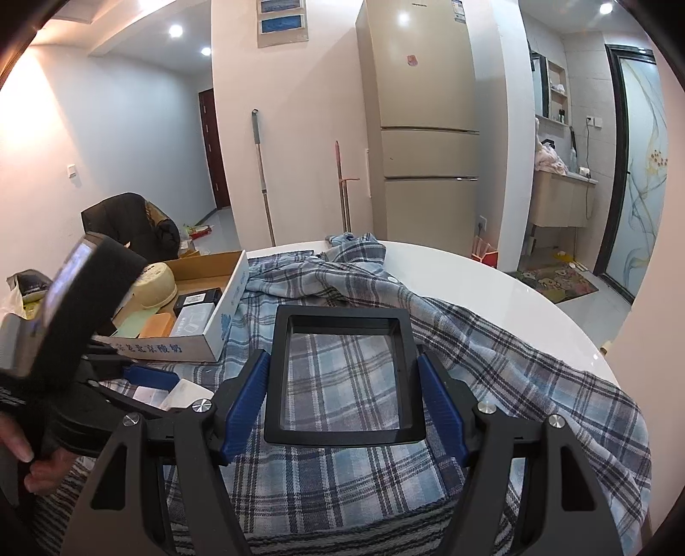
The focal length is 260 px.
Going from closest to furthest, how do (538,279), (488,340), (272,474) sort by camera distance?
(272,474), (488,340), (538,279)

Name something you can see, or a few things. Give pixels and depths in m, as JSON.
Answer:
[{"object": "round white counter", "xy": [492, 291], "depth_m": 0.311}, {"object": "tall fridge", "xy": [424, 120], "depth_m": 1.002}]

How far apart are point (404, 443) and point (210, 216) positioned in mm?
4435

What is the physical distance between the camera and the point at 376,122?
3.551 feet

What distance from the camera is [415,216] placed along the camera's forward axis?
1.264 m

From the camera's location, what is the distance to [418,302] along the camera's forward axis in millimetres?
222

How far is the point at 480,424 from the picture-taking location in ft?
0.207

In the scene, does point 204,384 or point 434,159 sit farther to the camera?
point 434,159

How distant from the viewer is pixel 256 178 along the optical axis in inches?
60.24

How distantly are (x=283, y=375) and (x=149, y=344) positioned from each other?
21.3 cm

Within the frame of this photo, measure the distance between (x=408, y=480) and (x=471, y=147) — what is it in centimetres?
138.5

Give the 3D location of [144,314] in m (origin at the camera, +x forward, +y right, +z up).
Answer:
(0.302, -0.286, -0.043)

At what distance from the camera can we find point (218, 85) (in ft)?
3.854

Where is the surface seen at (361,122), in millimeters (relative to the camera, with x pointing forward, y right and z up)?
(1401, 122, 1013)

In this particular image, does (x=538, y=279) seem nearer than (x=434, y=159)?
No

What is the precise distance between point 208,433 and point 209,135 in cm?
468.6

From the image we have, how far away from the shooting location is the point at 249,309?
12.12 inches

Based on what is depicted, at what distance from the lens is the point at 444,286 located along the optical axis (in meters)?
0.331
